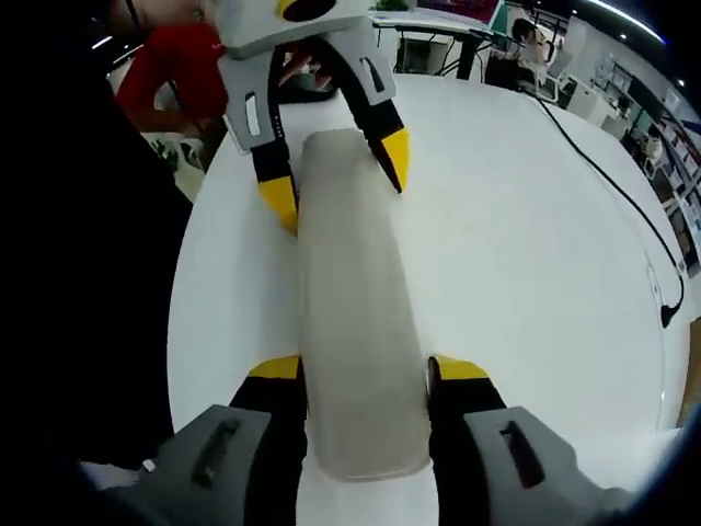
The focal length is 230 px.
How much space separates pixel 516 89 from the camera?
4.400 ft

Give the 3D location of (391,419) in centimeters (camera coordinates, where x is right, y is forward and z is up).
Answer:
(1.3, 8.4, -7.3)

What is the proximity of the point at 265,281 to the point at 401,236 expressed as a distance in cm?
9.8

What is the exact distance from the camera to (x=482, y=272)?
0.478 feet

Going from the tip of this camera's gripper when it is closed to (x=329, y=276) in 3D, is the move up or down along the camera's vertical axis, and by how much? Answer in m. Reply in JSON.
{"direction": "up", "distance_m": 0.045}

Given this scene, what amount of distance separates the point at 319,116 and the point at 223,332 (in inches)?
9.97

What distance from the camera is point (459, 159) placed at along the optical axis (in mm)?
202

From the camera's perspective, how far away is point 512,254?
151 millimetres

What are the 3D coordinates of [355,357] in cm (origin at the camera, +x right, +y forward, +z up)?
(-0.3, 9.6, -4.5)

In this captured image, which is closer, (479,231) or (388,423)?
(388,423)

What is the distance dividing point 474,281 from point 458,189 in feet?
0.276

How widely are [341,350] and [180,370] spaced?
129mm

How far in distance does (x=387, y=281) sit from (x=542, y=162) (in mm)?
271

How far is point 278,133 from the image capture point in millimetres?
117

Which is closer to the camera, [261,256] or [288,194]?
[288,194]

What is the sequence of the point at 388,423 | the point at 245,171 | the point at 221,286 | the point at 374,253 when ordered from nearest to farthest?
the point at 388,423
the point at 374,253
the point at 221,286
the point at 245,171

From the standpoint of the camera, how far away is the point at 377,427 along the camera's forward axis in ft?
0.270

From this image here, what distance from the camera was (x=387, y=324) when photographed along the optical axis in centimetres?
10.2

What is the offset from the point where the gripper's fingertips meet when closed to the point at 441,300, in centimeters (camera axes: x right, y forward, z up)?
(3.8, 1.0, 2.7)

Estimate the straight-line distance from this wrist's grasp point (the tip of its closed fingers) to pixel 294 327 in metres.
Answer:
0.054

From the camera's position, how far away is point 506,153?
8.31 inches

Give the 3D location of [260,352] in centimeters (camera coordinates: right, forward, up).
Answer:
(-6.3, 12.3, -5.9)

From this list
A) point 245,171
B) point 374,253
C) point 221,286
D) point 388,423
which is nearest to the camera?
point 388,423

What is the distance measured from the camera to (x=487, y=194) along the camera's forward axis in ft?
0.589

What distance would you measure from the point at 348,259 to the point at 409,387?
0.222ft

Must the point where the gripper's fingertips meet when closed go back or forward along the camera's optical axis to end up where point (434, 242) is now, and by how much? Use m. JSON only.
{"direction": "forward", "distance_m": 0.029}

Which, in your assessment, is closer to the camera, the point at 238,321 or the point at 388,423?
the point at 388,423
